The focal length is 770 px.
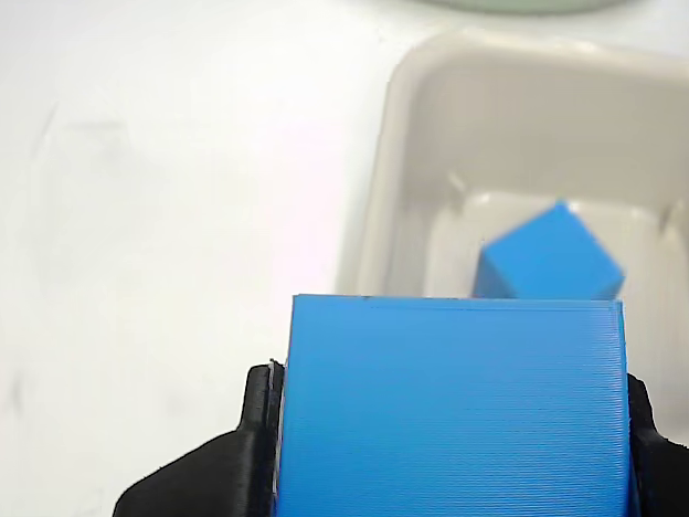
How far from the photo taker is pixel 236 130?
439 mm

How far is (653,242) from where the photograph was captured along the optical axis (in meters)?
0.378

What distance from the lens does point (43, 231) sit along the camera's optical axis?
0.407 meters

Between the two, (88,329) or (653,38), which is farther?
(653,38)

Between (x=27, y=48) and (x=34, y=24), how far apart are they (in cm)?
3.0

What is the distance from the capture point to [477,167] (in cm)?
38.4

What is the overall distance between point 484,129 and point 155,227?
18.2 centimetres

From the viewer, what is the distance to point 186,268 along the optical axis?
388mm

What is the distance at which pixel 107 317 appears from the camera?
0.374 m

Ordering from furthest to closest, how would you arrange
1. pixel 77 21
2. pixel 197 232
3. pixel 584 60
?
pixel 77 21 > pixel 197 232 > pixel 584 60

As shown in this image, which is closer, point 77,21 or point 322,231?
point 322,231

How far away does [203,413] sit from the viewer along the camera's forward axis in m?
0.343

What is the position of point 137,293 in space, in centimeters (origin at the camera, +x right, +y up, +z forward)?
(-10.7, -1.8, 38.2)

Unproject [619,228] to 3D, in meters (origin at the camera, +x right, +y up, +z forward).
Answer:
(0.147, 0.016, 0.384)

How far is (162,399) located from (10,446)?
87 mm

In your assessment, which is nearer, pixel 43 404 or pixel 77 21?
pixel 43 404

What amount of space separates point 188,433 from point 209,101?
0.214 metres

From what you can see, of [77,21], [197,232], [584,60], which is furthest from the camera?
[77,21]

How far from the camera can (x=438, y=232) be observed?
0.388m

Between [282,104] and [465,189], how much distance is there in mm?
128

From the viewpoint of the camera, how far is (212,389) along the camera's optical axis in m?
0.349

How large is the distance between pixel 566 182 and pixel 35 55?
38.0cm

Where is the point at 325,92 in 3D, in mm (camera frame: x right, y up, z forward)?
(-12, 101, 453)
